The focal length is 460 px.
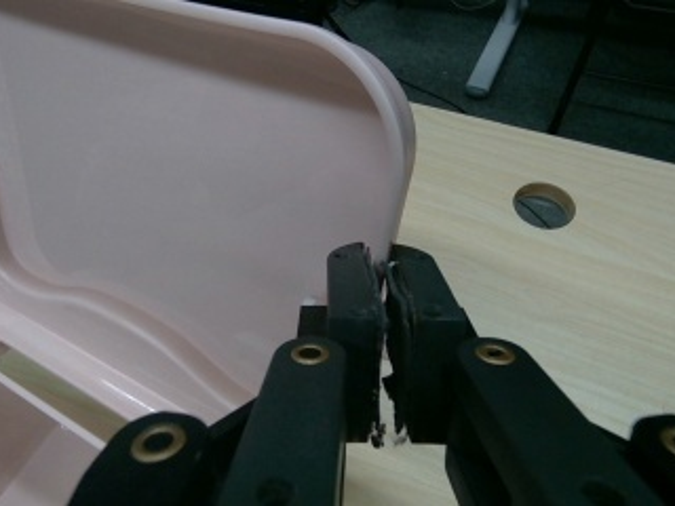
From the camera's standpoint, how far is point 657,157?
120.0cm

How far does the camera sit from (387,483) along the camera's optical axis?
0.922ft

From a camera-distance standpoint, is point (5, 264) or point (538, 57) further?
point (538, 57)

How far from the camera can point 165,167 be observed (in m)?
0.186

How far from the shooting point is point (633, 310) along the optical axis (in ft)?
1.078

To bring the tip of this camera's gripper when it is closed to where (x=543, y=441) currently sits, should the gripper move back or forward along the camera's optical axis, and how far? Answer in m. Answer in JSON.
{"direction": "back", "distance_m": 0.059}

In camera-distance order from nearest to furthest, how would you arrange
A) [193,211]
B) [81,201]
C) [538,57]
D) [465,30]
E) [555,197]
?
1. [193,211]
2. [81,201]
3. [555,197]
4. [538,57]
5. [465,30]

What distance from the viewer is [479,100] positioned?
53.86 inches

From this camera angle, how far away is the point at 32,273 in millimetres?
235

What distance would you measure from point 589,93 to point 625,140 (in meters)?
0.197

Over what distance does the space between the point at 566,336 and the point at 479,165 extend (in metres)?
0.169

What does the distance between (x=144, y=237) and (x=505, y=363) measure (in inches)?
6.82

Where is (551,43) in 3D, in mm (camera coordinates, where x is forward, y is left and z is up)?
(1481, -695, 683)

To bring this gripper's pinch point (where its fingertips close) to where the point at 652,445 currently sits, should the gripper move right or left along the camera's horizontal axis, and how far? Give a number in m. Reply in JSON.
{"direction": "right", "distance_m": 0.030}

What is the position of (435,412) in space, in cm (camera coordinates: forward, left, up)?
(8.0, -1.7, -2.8)

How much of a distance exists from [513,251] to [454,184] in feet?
0.266

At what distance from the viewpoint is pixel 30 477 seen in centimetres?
29.9

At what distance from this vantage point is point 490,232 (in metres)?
0.374

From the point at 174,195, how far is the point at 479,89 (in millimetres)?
1348

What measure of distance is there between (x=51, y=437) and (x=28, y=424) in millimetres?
26

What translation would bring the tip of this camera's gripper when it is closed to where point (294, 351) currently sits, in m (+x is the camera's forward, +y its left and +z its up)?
(-0.040, 0.015, -0.009)

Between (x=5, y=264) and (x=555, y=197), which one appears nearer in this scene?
(x=5, y=264)

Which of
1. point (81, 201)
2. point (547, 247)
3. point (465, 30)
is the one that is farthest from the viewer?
point (465, 30)

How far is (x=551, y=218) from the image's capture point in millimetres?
389

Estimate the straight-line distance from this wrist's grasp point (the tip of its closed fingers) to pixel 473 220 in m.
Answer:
0.291

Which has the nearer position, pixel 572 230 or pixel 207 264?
pixel 207 264

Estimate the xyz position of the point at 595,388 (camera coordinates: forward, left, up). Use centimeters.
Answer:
(30.2, -17.1, -9.0)
